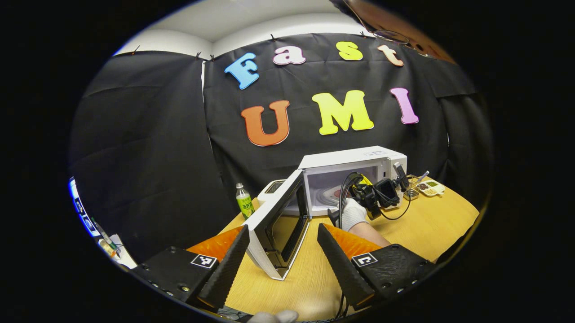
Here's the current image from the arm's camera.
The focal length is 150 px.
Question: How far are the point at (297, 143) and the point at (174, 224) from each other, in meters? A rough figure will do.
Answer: 0.92 meters

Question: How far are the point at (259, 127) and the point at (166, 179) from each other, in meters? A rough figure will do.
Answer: 0.65 meters

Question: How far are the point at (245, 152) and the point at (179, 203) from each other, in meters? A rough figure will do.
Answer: 0.55 meters

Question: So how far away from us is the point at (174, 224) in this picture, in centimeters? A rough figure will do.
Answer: 57 centimeters

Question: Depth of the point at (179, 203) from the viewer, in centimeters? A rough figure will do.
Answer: 63 centimeters

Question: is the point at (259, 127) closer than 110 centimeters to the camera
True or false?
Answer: true

